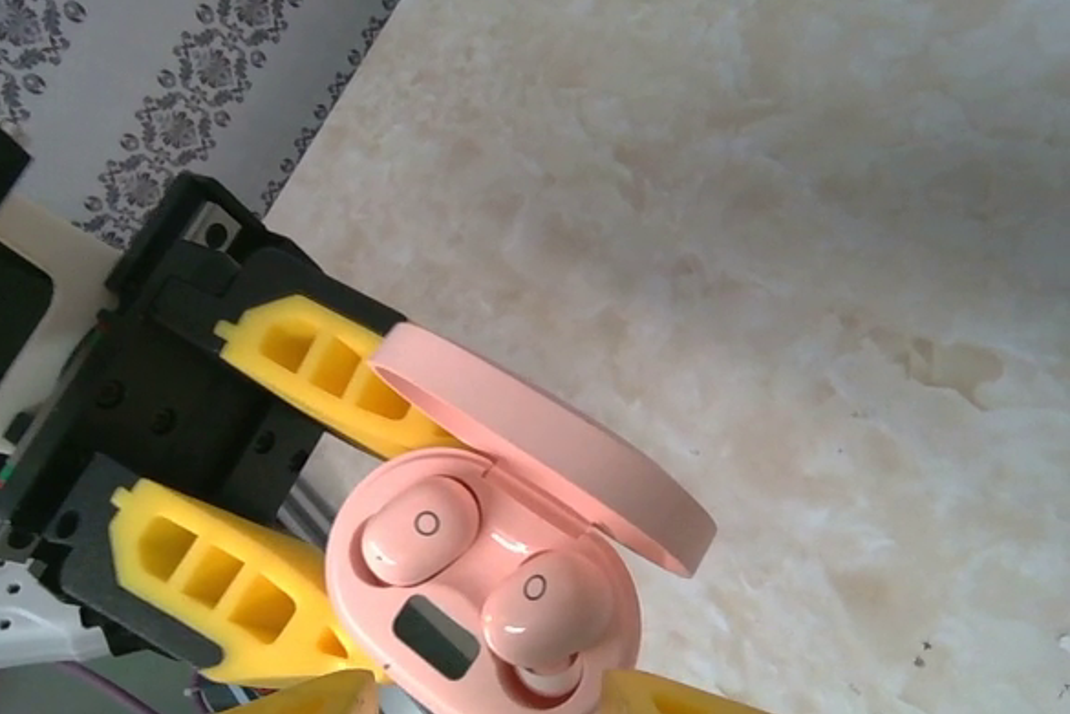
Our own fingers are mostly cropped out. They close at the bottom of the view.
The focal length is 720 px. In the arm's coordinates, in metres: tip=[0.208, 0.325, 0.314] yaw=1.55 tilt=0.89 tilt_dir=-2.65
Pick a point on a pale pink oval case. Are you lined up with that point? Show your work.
Pale pink oval case: pixel (430, 645)
Where the gripper would land if lowered vertically: (564, 694)
Gap right in the picture ≈ -0.021 m
Gap up in the picture ≈ 0.008 m
Picture right, in the arm's axes = (cos(yaw), sin(yaw)) = (cos(1.55), sin(1.55)) = (0.021, 1.000)
Picture up, in the arm's axes = (-sin(yaw), cos(yaw)) = (-1.000, 0.021)
Move = gap right × picture right + gap up × picture up = -0.021 × (0.021, 1.000) + 0.008 × (-1.000, 0.021) = (-0.008, -0.021) m
Goal = tip + move = (0.208, 0.325) + (-0.008, -0.021) = (0.200, 0.304) m
Distance to move = √((-0.008)² + (-0.021)²) = 0.022 m
Lined up (within 0.02 m)? 0.022 ≥ 0.02, so no
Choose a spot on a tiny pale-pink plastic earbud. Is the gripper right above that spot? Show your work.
Tiny pale-pink plastic earbud: pixel (547, 612)
Where the gripper would land if lowered vertically: (564, 694)
Gap right in the picture ≈ 0.000 m
Gap up in the picture ≈ 0.012 m
Picture right, in the arm's axes = (cos(yaw), sin(yaw)) = (cos(1.55), sin(1.55)) = (0.021, 1.000)
Picture up, in the arm's axes = (-sin(yaw), cos(yaw)) = (-1.000, 0.021)
Move = gap right × picture right + gap up × picture up = 0.000 × (0.021, 1.000) + 0.012 × (-1.000, 0.021) = (-0.012, 0.000) m
Goal = tip + move = (0.208, 0.325) + (-0.012, 0.000) = (0.196, 0.325) m
Distance to move = √((-0.012)² + 0.000²) = 0.012 m
Lined up (within 0.02 m)? 0.012 < 0.02, so yes
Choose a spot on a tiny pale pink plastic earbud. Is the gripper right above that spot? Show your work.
Tiny pale pink plastic earbud: pixel (430, 524)
Where the gripper would land if lowered vertically: (564, 694)
Gap right in the picture ≈ -0.021 m
Gap up in the picture ≈ 0.027 m
Picture right, in the arm's axes = (cos(yaw), sin(yaw)) = (cos(1.55), sin(1.55)) = (0.021, 1.000)
Picture up, in the arm's axes = (-sin(yaw), cos(yaw)) = (-1.000, 0.021)
Move = gap right × picture right + gap up × picture up = -0.021 × (0.021, 1.000) + 0.027 × (-1.000, 0.021) = (-0.027, -0.020) m
Goal = tip + move = (0.208, 0.325) + (-0.027, -0.020) = (0.181, 0.305) m
Distance to move = √((-0.027)² + (-0.020)²) = 0.034 m
Lined up (within 0.02 m)? 0.034 ≥ 0.02, so no
